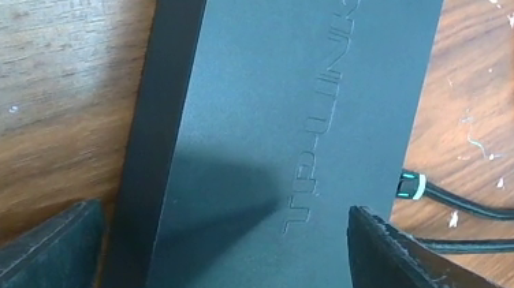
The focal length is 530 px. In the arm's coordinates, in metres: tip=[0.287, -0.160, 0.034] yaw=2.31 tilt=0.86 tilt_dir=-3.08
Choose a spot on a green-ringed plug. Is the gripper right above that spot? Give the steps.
Green-ringed plug: at (414, 189)
Going straight down, the gripper lands at: (221, 214)
Error right in the picture ≈ 0.104 m
Error up in the picture ≈ -0.016 m, after correcting for the viewing angle (in raw pixels, the point is above the landing spot)
Picture right, in the arm's axes = (cos(yaw), sin(yaw)) = (cos(2.31), sin(2.31)) = (-0.674, 0.739)
Picture up, in the arm's axes = (-sin(yaw), cos(yaw)) = (-0.739, -0.674)
Move = error right × picture right + error up × picture up = 0.104 × (-0.674, 0.739) + (-0.016) × (-0.739, -0.674) = (-0.058, 0.088) m
Target = tip + move = (0.287, -0.160) + (-0.058, 0.088) = (0.229, -0.072) m
Distance to move = √((-0.058)² + 0.088²) = 0.105 m
Lined up (within 0.02 m)? 0.105 ≥ 0.02, so no
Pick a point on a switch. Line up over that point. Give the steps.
Switch: at (312, 41)
Going straight down, the gripper lands at: (221, 214)
Error right in the picture ≈ 0.030 m
Error up in the picture ≈ 0.047 m
Picture right, in the arm's axes = (cos(yaw), sin(yaw)) = (cos(2.31), sin(2.31)) = (-0.674, 0.739)
Picture up, in the arm's axes = (-sin(yaw), cos(yaw)) = (-0.739, -0.674)
Move = error right × picture right + error up × picture up = 0.030 × (-0.674, 0.739) + 0.047 × (-0.739, -0.674) = (-0.055, -0.010) m
Target = tip + move = (0.287, -0.160) + (-0.055, -0.010) = (0.232, -0.170) m
Distance to move = √((-0.055)² + (-0.010)²) = 0.056 m
Lined up to begin with (within 0.02 m)? 0.056 ≥ 0.02, so no
